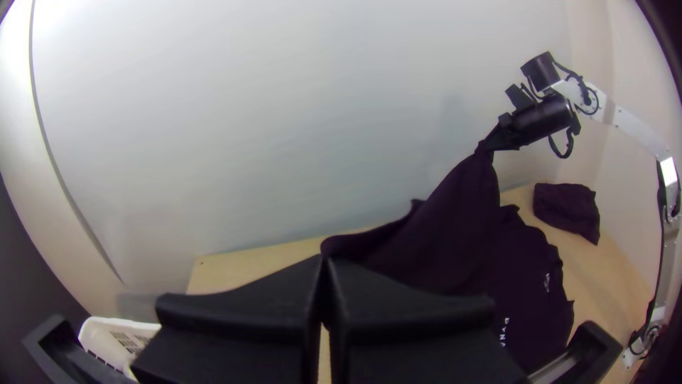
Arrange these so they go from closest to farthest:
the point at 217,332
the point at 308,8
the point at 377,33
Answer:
the point at 217,332, the point at 308,8, the point at 377,33

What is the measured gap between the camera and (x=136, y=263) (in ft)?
1.92

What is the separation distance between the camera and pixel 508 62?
47.3cm

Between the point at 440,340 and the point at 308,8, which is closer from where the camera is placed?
the point at 440,340

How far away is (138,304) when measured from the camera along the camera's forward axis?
0.67m

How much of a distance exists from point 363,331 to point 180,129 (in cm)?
53.6

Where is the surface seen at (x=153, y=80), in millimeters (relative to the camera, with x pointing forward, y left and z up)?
(376, 353, 242)

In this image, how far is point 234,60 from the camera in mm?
400

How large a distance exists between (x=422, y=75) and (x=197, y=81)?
19.01 inches

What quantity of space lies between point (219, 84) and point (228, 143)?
12.6 cm

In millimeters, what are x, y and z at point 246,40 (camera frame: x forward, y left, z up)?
(386, 147, 299)

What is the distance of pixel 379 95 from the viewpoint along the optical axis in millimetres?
490

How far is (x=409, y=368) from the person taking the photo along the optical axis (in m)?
0.03

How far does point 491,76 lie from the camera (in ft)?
1.62

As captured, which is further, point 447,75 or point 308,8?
point 447,75

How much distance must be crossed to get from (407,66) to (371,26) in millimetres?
120

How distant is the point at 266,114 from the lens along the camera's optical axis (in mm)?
468

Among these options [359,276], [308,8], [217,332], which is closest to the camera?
[217,332]

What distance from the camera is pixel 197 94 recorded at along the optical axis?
1.368 feet

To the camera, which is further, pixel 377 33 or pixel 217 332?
pixel 377 33

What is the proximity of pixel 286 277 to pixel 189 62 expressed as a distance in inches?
19.55

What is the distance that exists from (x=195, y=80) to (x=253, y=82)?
0.12 meters

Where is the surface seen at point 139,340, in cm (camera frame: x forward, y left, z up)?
(43.0, 49.4, -38.7)
